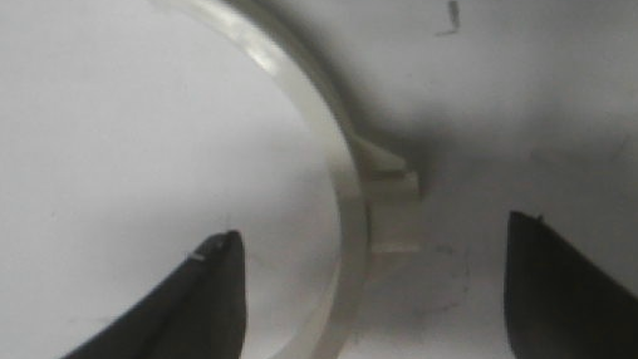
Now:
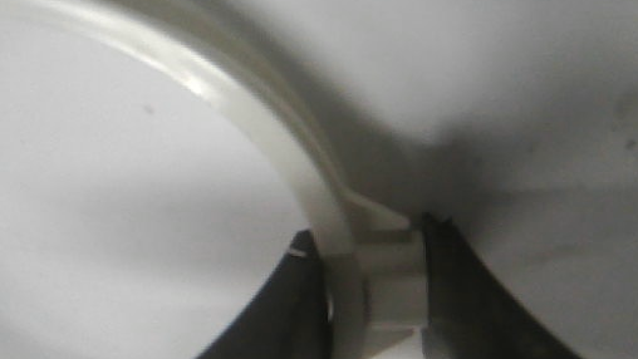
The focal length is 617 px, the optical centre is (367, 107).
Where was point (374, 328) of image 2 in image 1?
moved
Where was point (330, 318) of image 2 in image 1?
on the gripper
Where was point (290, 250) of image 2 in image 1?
on the gripper
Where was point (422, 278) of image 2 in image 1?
on the gripper
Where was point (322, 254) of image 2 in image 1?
on the gripper
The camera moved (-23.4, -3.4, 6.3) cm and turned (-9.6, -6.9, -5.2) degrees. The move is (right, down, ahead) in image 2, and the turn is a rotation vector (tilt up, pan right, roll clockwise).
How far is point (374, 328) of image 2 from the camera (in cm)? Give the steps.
Same point in image 1: it moved, so can't triangulate
Depth: about 11.3 cm
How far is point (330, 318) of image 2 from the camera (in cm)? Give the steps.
Same point in image 1: it moves with the camera, so can't triangulate
Depth: about 10.8 cm
